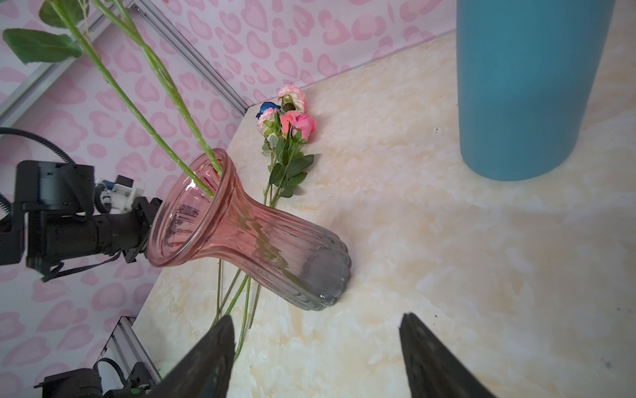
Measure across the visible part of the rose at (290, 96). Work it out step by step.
True size ≈ 7.5 cm
Edge pixels: (277, 91), (306, 102)
Apparent size = sqrt((306 - 277)^2 + (102 - 91)^2) = 31 px
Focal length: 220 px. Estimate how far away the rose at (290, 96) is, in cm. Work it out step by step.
Depth = focal length * true size / apparent size = 220 * 7.5 / 31 = 53.2 cm
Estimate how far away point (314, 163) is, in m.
0.457
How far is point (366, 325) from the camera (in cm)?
26.5
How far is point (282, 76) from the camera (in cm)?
67.7
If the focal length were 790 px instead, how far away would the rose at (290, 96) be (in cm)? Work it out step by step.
Depth = focal length * true size / apparent size = 790 * 7.5 / 31 = 191.1 cm
